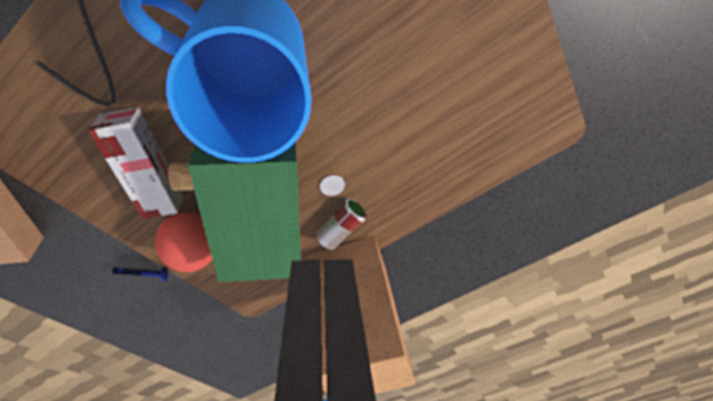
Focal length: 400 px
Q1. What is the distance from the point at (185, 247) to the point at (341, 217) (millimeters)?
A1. 146

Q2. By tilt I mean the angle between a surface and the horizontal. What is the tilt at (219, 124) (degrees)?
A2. 90

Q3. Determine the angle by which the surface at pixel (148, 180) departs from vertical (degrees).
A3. 90

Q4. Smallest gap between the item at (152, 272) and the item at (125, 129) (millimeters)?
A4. 90

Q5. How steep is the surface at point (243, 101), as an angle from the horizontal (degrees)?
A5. 89

